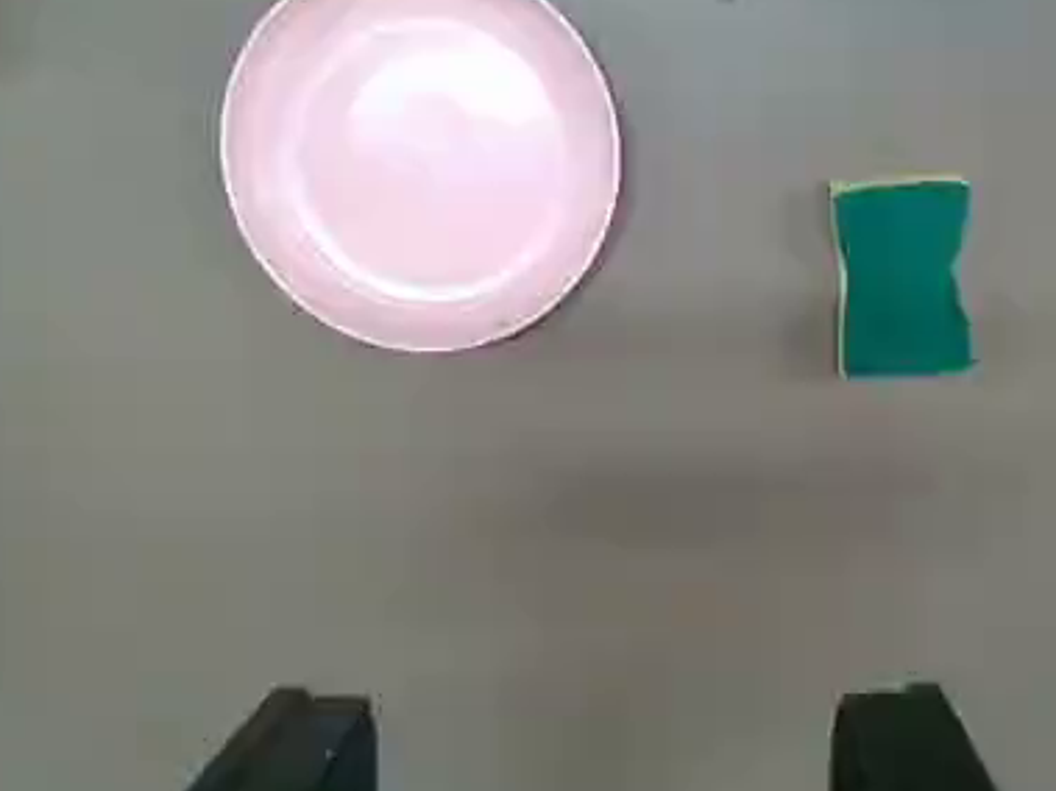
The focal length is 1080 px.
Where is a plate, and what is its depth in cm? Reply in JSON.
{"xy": [422, 151], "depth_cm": 55.7}
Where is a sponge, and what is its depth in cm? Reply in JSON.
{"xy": [904, 277], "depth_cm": 56.3}
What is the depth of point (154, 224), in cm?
56.8
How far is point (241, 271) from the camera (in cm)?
57.4
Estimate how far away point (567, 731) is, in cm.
63.7
